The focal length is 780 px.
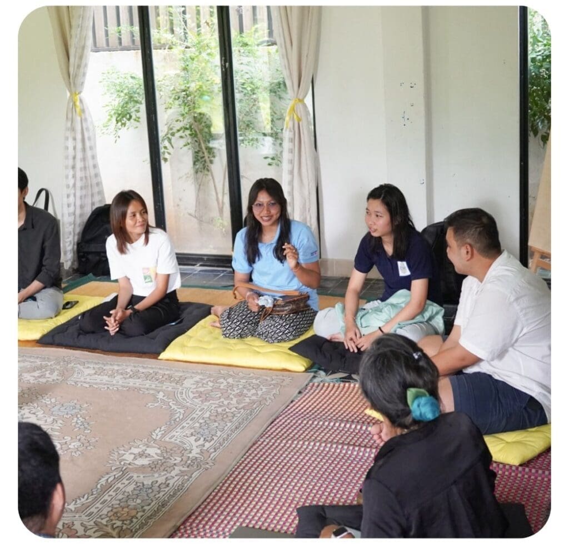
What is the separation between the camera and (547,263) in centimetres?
459

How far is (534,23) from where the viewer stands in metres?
4.78

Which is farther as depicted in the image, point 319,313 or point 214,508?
point 319,313

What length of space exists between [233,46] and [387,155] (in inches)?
53.7

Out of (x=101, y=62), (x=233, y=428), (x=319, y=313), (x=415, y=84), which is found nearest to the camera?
(x=233, y=428)

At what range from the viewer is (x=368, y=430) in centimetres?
291

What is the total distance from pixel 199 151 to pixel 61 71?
3.92ft

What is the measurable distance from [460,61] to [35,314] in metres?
3.02

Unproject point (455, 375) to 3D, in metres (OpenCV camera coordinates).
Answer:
(0.62, 0.37, 2.82)

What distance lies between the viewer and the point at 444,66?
4965 millimetres

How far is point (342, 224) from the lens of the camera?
5.41 metres

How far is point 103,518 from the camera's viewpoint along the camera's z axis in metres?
2.40

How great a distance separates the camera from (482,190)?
200 inches

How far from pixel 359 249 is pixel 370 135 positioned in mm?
1633

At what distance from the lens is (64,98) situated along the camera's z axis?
19.4 ft

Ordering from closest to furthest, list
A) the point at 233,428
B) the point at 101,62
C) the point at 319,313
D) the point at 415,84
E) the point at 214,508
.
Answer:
the point at 214,508, the point at 233,428, the point at 319,313, the point at 415,84, the point at 101,62

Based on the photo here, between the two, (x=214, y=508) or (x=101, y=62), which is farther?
(x=101, y=62)

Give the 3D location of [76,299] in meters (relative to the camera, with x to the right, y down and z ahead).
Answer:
(-1.27, 0.17, 4.77)

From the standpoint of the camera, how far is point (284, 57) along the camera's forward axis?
16.9 feet

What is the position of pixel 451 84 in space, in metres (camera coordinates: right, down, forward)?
(1.07, -1.20, 4.98)

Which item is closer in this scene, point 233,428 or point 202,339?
point 233,428

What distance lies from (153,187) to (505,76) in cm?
266

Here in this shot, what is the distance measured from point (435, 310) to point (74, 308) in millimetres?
2149
